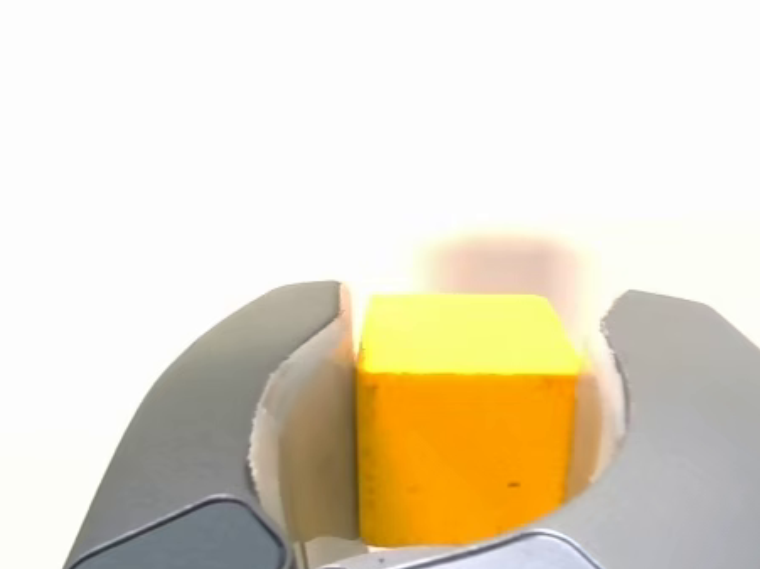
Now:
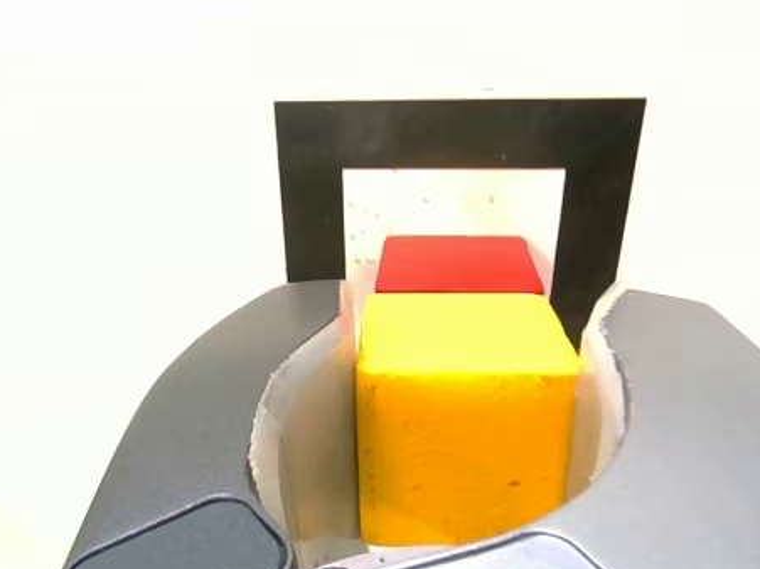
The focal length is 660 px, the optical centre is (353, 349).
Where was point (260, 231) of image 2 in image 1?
hidden
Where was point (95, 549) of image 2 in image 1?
on the gripper
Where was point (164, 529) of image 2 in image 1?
on the gripper
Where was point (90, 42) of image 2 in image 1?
hidden
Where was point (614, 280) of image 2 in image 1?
out of view
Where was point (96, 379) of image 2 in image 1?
out of view
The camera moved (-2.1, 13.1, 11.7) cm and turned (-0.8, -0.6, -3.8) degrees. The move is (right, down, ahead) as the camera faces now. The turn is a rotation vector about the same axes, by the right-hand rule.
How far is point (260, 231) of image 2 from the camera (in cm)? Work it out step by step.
In image 1: hidden, so can't triangulate
Estimated depth ≈ 19.6 cm
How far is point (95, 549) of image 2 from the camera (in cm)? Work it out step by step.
In image 1: it moves with the camera, so can't triangulate
Estimated depth ≈ 7.0 cm
